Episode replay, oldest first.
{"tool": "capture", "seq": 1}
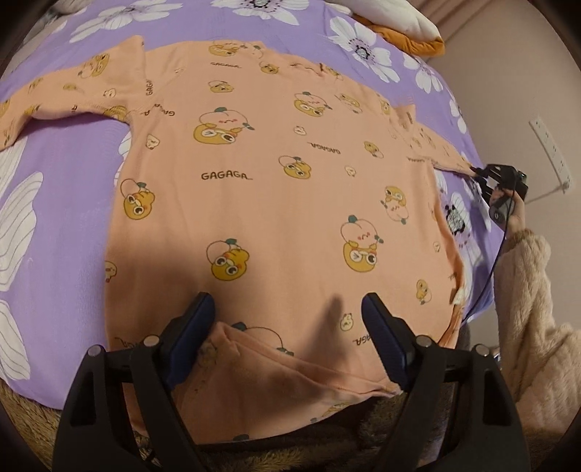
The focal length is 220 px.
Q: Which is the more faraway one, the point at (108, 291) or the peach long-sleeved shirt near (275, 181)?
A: the peach long-sleeved shirt near (275, 181)
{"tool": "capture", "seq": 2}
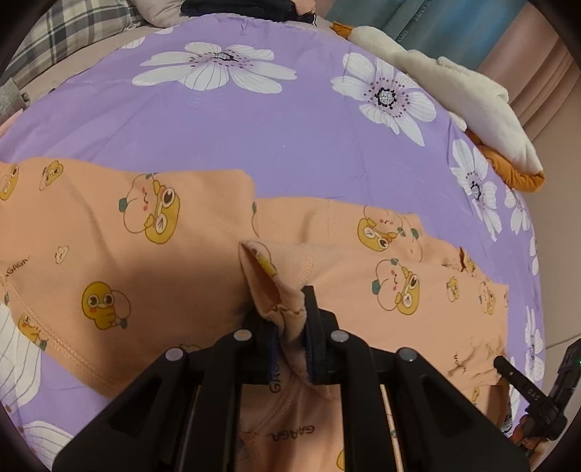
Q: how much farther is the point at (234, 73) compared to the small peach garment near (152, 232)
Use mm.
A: 129 millimeters
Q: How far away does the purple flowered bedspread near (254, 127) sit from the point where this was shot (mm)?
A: 190 millimeters
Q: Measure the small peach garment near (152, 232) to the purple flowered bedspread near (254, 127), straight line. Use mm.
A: 138 millimeters
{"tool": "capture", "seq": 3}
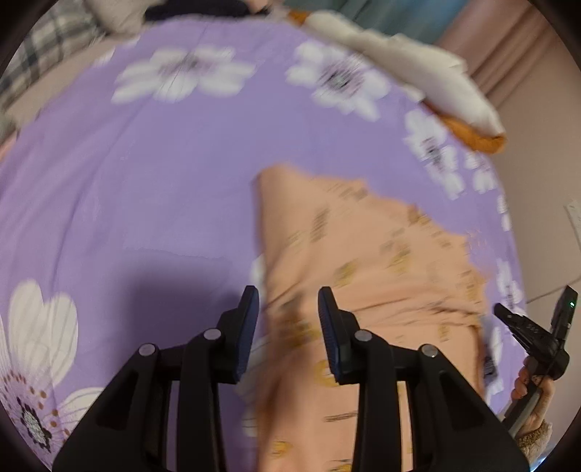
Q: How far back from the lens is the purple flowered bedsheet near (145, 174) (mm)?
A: 162 millimeters
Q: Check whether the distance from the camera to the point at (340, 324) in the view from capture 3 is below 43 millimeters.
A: no
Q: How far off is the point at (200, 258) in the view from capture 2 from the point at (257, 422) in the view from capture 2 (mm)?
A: 88 millimeters
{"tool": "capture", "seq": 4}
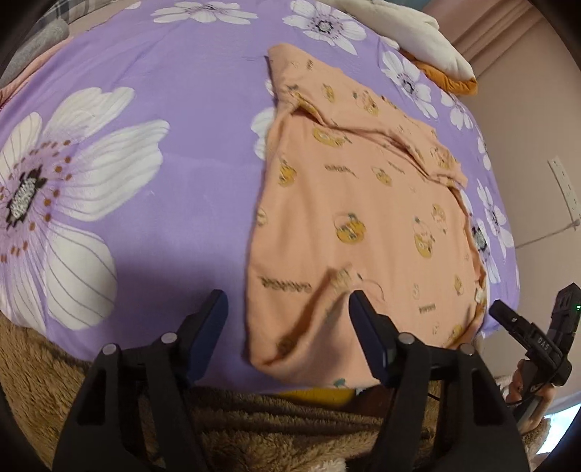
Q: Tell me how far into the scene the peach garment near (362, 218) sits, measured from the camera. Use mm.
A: 173 millimeters
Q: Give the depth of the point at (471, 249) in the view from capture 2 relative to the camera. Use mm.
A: 250 millimeters
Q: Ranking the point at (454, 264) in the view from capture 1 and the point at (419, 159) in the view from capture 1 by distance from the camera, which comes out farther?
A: the point at (419, 159) in the view from capture 1
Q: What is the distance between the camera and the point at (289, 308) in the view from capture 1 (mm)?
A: 125 millimeters
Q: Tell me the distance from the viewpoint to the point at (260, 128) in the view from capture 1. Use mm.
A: 168 millimeters
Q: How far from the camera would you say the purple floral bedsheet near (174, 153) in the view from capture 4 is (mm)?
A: 129 millimeters
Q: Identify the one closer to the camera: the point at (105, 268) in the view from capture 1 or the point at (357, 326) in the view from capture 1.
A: the point at (105, 268) in the view from capture 1
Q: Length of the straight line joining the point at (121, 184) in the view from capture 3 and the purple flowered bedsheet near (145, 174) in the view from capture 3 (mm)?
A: 25 millimeters
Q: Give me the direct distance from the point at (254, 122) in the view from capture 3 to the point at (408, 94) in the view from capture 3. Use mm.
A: 472 millimeters
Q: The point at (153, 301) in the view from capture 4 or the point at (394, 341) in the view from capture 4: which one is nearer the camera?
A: the point at (394, 341) in the view from capture 4
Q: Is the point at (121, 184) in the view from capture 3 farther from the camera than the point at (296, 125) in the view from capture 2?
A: no
